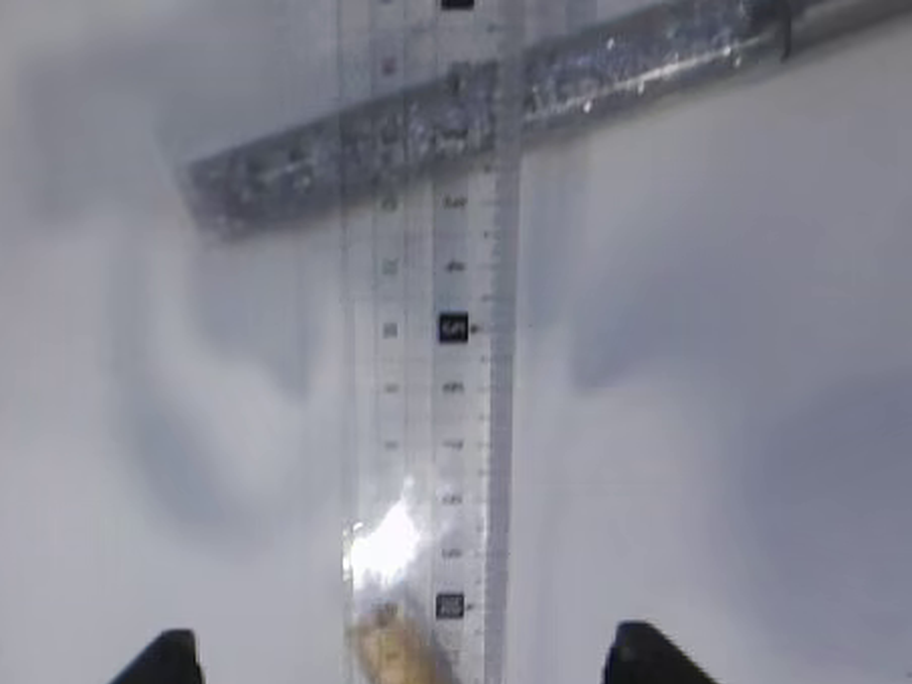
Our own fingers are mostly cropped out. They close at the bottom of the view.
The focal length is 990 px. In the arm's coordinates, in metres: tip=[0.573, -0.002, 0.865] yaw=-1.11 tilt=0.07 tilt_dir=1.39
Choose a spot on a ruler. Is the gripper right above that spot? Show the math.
Ruler: pixel (428, 251)
Going straight down, the gripper lands at: (413, 441)
Error right in the image ≈ 0.003 m
Error up in the image ≈ 0.034 m
Image right, in the arm's axes = (cos(yaw), sin(yaw)) = (cos(-1.11), sin(-1.11)) = (0.445, -0.896)
Image up, in the arm's axes = (-sin(yaw), cos(yaw)) = (0.896, 0.445)
Move = error right × image right + error up × image up = 0.003 × (0.445, -0.896) + 0.034 × (0.896, 0.445) = (0.032, 0.012) m
Target = tip + move = (0.573, -0.002) + (0.032, 0.012) = (0.605, 0.010) m
Distance to move = √(0.032² + 0.012²) = 0.034 m
Lined up (within 0.02 m)? 0.034 ≥ 0.02, so no
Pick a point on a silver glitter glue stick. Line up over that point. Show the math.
Silver glitter glue stick: pixel (648, 55)
Going straight down, the gripper lands at: (413, 441)
Error right in the image ≈ 0.038 m
Error up in the image ≈ 0.067 m
Image right, in the arm's axes = (cos(yaw), sin(yaw)) = (cos(-1.11), sin(-1.11)) = (0.445, -0.896)
Image up, in the arm's axes = (-sin(yaw), cos(yaw)) = (0.896, 0.445)
Move = error right × image right + error up × image up = 0.038 × (0.445, -0.896) + 0.067 × (0.896, 0.445) = (0.077, -0.004) m
Target = tip + move = (0.573, -0.002) + (0.077, -0.004) = (0.650, -0.006) m
Distance to move = √(0.077² + (-0.004)²) = 0.077 m
Lined up already (within 0.02 m)? 0.077 ≥ 0.02, so no
